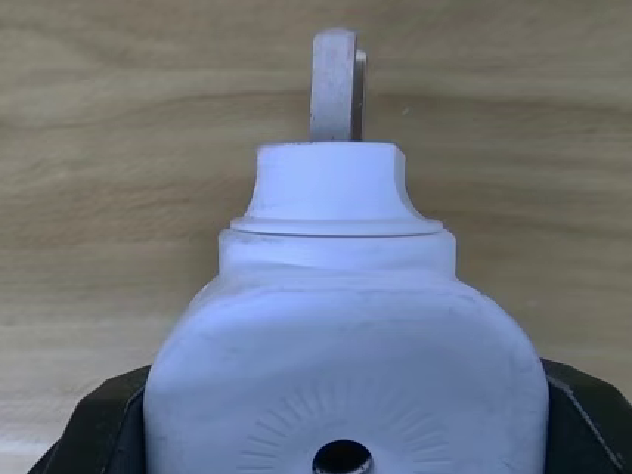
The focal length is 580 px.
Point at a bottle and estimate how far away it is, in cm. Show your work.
Position in the image: (347, 405)
Edge pixels: (145, 395), (547, 395)
Apparent size = 547 - 145 = 402 px
Real size: about 5.5 cm
Depth = focal length * real size / apparent size = 580 * 5.5 / 402 = 7.9 cm
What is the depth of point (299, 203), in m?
0.080
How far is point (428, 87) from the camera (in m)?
0.119
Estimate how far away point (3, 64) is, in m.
0.121
